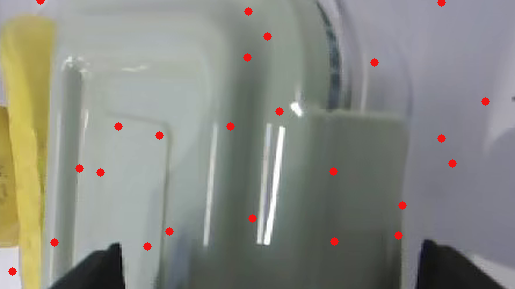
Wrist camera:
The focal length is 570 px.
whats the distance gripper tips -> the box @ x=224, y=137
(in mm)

38 millimetres

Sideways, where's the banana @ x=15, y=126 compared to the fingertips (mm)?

Left: 99 millimetres

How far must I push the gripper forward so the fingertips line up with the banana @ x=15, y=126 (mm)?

119 millimetres

